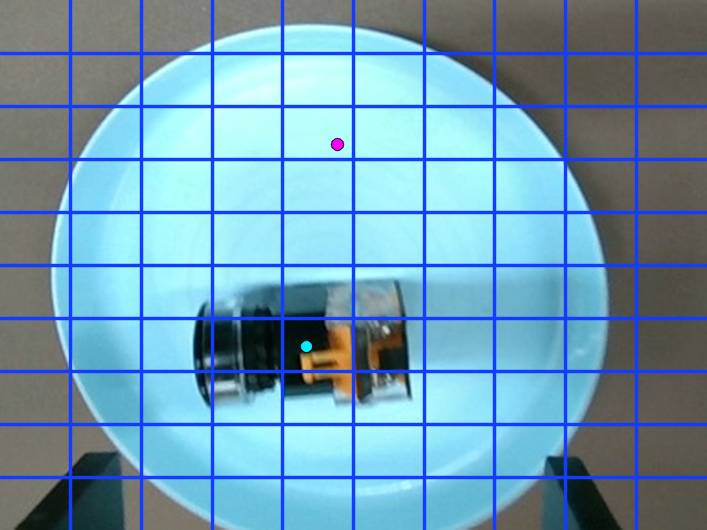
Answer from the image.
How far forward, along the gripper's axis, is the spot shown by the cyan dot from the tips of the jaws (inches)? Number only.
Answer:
2.2
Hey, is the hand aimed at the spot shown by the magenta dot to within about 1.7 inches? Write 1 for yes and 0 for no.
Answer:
0
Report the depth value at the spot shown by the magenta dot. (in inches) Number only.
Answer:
9.2
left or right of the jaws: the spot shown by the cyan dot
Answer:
left
